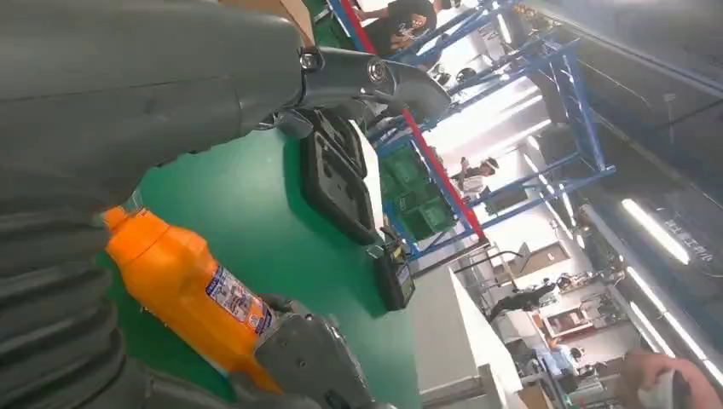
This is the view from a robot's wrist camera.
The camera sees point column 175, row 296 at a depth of 30.3 centimetres.
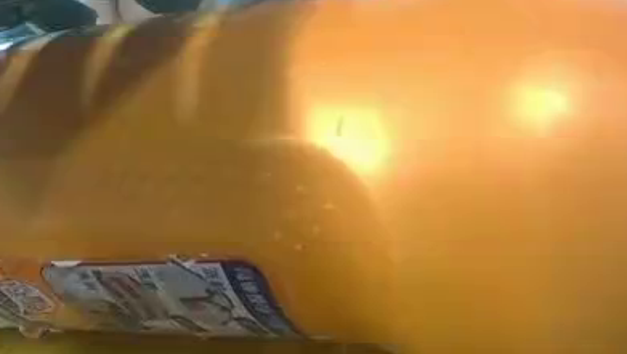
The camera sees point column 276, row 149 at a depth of 10.7 centimetres.
